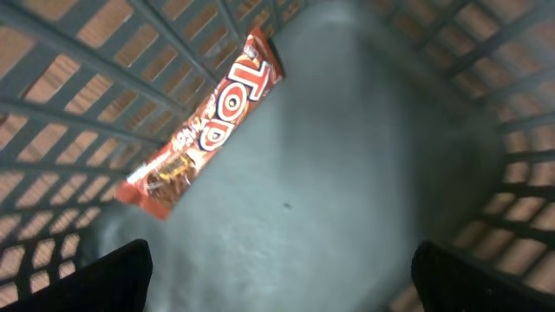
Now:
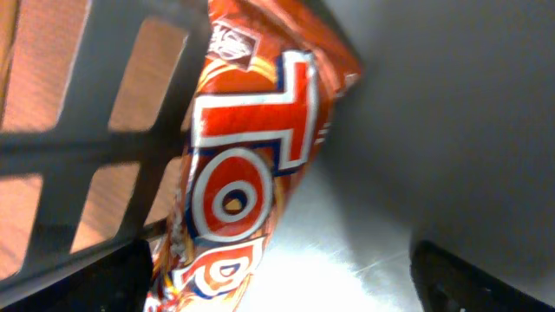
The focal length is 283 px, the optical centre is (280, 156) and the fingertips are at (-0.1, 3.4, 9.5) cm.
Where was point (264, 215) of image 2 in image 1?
[238, 113]
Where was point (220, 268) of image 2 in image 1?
[213, 132]
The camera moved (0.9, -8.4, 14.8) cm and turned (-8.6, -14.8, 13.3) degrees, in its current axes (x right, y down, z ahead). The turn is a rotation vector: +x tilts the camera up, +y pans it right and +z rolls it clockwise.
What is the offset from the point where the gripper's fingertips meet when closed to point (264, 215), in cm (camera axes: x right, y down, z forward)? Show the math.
Same point in image 1: (238, 113)
Lens distortion: small
Without the rotation = (238, 113) rotated by (8.6, 14.8, -13.3) degrees = (297, 72)
Shift in y = 72 - 215 = -143 px
Pixels from centre = 72 - 156 = -84 px
Depth = (focal length * move down - pixels from centre * move ahead) / shift = (283 * (-8.4) - (-84) * 14.8) / (-143) = (-2377.2 - (-1243.2)) / (-143) = -1134 / (-143) = 7.9 cm
Right of the camera = (x - centre x) * depth / focal length = (264 - 280) * 7.9 / 283 = -0.4 cm
Down from the camera = (y - centre y) * depth / focal length = (215 - 156) * 7.9 / 283 = 1.6 cm
From the fingertips = (right, down, depth) - fingertips = (-0.4, 1.6, 7.9) - (-0.1, 3.4, 9.5) = (-0.3, -1.8, -1.6) cm
Is that point where the fingertips would close? no
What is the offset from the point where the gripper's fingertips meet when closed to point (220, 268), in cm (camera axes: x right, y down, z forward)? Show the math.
Same point in image 1: (213, 132)
Lens distortion: small
Without the rotation = (213, 132) rotated by (8.6, 14.8, -13.3) degrees = (278, 98)
Shift in y = 98 - 268 = -170 px
Pixels from centre = 98 - 156 = -58 px
Depth = (focal length * move down - pixels from centre * move ahead) / shift = (283 * (-8.4) - (-58) * 14.8) / (-170) = (-2377.2 - (-858.4)) / (-170) = -1518.8 / (-170) = 8.9 cm
Right of the camera = (x - centre x) * depth / focal length = (220 - 280) * 8.9 / 283 = -1.9 cm
Down from the camera = (y - centre y) * depth / focal length = (268 - 156) * 8.9 / 283 = 3.5 cm
From the fingertips = (right, down, depth) - fingertips = (-1.9, 3.5, 8.9) - (-0.1, 3.4, 9.5) = (-1.8, 0.1, -0.6) cm
Is that point where the fingertips would close? yes
